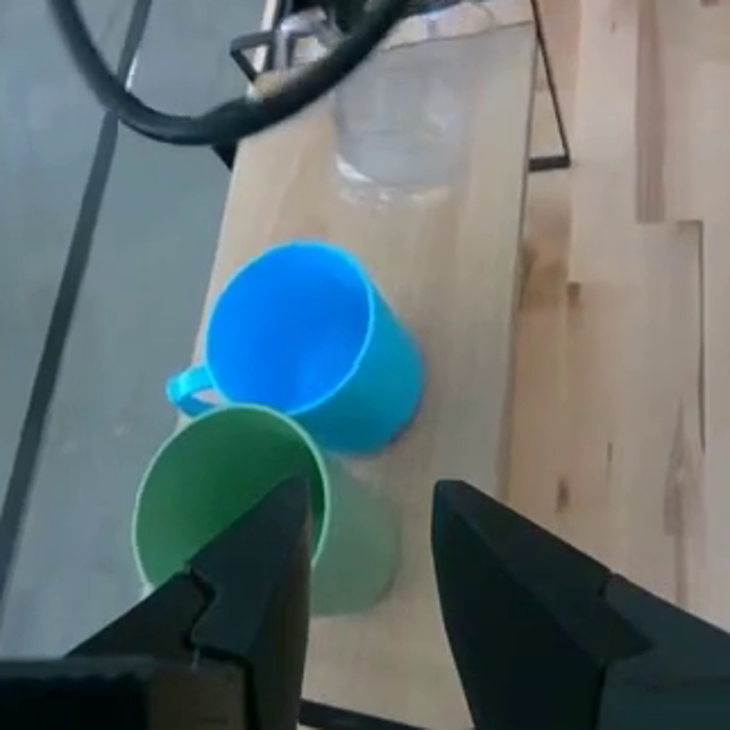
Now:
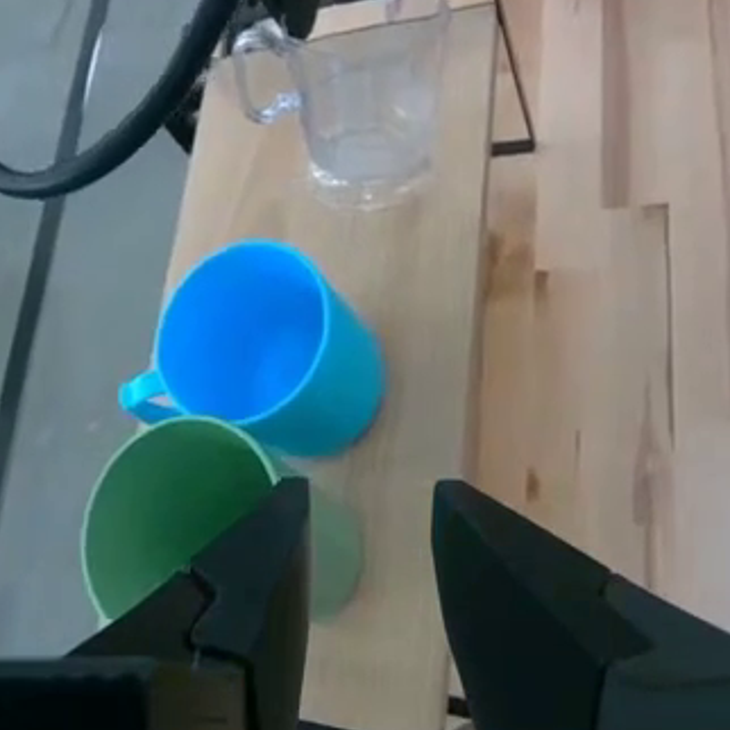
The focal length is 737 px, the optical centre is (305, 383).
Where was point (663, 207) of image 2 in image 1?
[697, 223]
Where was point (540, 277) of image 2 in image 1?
[573, 289]
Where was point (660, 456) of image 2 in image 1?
[692, 467]
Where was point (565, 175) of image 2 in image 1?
[600, 191]
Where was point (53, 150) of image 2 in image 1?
[89, 164]
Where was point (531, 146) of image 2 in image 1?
[566, 162]
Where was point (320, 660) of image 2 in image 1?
[355, 652]
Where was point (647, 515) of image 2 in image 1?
[677, 525]
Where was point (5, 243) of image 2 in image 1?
[39, 254]
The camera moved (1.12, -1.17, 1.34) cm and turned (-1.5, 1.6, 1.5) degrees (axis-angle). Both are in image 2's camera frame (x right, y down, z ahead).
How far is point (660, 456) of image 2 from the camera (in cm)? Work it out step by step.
Match in image 1: (692, 467)
Lens distortion: small
With the camera's turn undone = (692, 467) rotated by (1.5, -1.6, -1.5) degrees = (667, 437)
Parallax in y = 437 - 456 = -19 px
Pixels from centre = 437 - 383 = 54 px
Depth = (focal length × move down - pixels from centre × move ahead) / parallax = (737 × (-1.17) - 54 × 1.34) / (-19) = (-862.29 - 72.36) / (-19) = -934.65 / (-19) = 49.2 cm
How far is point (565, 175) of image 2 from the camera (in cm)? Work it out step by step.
Match in image 1: (600, 191)
Lens distortion: small
With the camera's turn undone = (600, 191) rotated by (1.5, -1.6, -1.5) degrees = (573, 165)
Parallax in y = 165 - 175 = -10 px
Pixels from centre = 165 - 383 = -218 px
Depth = (focal length × move down - pixels from centre × move ahead) / parallax = (737 × (-1.17) - (-218) × 1.34) / (-10) = (-862.29 - (-292.12)) / (-10) = -570.17 / (-10) = 57.0 cm
